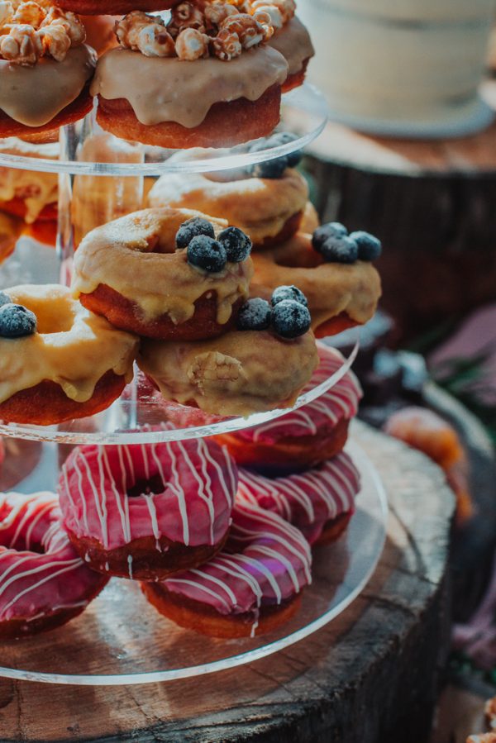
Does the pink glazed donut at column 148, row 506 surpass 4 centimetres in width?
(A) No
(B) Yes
(B)
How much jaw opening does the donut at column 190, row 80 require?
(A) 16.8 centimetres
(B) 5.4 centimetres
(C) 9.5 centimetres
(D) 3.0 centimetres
(C)
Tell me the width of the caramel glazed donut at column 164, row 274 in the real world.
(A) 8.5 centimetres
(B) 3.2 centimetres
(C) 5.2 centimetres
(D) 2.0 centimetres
(A)
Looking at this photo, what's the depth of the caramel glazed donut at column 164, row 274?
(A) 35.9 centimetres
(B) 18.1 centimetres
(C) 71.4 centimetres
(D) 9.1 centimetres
(C)
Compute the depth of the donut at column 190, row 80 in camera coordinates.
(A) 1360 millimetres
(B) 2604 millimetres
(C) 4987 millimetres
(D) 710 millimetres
(D)
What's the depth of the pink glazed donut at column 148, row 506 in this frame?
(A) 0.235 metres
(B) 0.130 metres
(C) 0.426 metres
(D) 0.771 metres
(D)
